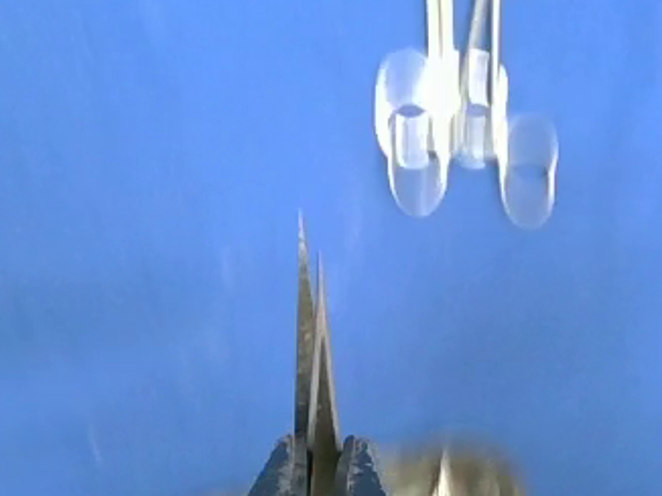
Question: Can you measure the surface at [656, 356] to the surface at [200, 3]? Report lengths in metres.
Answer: 0.233 m.

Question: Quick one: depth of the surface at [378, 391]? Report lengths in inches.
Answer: 12.0 in.

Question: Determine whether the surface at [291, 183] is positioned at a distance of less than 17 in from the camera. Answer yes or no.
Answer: Yes.

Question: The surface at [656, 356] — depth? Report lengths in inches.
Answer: 13.0 in.

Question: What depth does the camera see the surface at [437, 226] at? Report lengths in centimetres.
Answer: 31.2 cm.

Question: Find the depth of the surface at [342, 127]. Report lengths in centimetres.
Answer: 30.6 cm.

